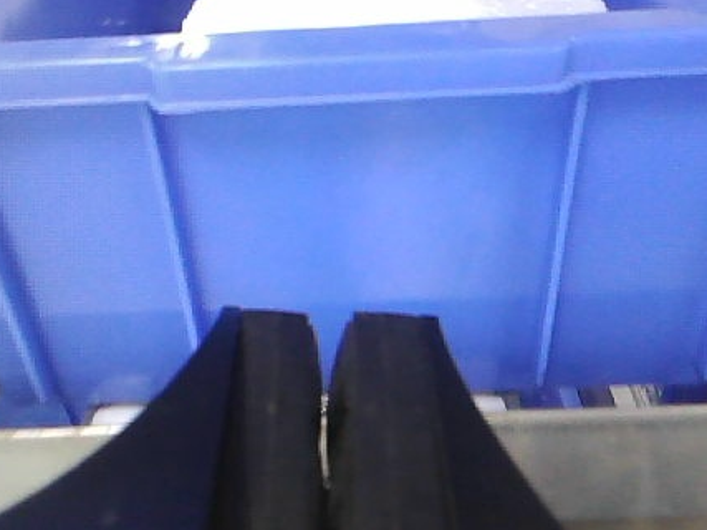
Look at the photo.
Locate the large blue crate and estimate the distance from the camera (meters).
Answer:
(356, 161), 0.272 m
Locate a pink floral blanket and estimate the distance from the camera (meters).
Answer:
not in this picture
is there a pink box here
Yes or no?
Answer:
no
